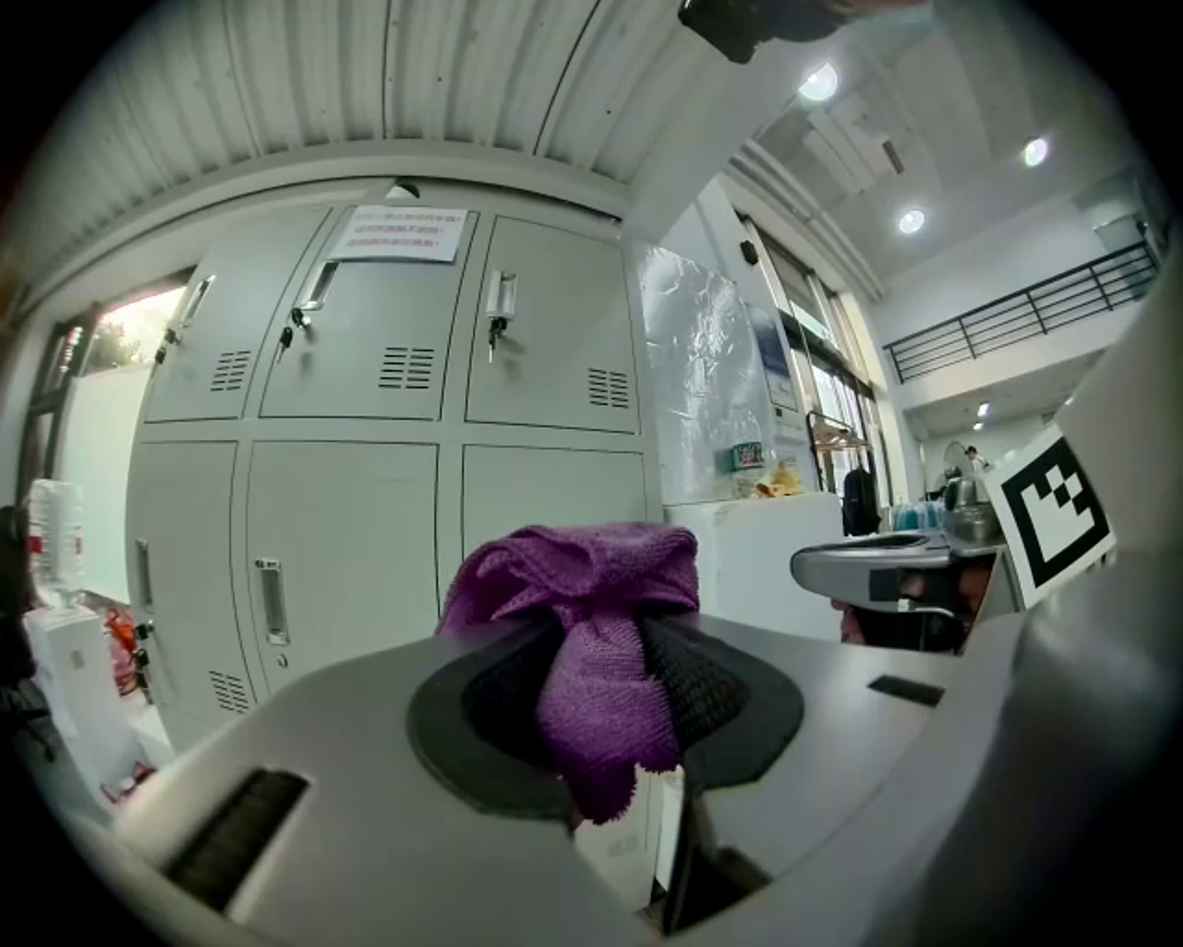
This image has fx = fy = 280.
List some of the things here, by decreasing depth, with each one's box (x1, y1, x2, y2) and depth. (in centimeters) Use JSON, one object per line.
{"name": "green container", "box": [730, 442, 765, 472], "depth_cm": 54.6}
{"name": "clear water bottle", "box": [730, 407, 765, 499], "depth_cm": 54.3}
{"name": "grey metal locker", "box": [468, 216, 640, 433], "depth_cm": 40.1}
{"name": "white cabinet", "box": [665, 492, 843, 642], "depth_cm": 40.1}
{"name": "grey metal locker", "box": [462, 446, 647, 555], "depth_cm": 34.2}

